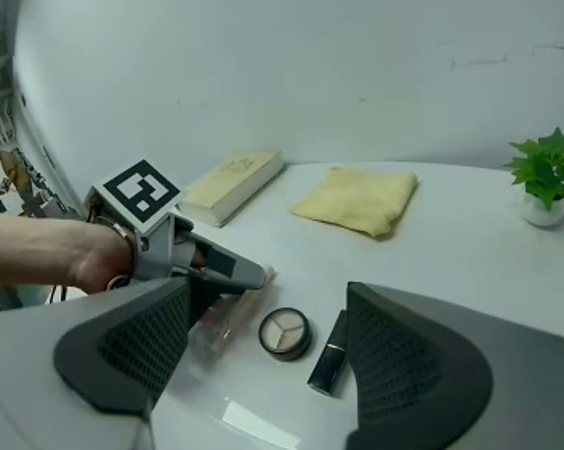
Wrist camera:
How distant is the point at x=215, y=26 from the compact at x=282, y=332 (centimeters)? It's about 56.7cm.
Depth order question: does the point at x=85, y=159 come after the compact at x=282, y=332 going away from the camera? yes
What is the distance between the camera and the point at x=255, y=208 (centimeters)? 45.1cm or so.
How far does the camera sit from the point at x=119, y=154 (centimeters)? Roughly 99.9cm.
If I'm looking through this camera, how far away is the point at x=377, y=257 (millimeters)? It's about 288mm away.
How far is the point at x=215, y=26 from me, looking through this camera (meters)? It's 0.394m away.
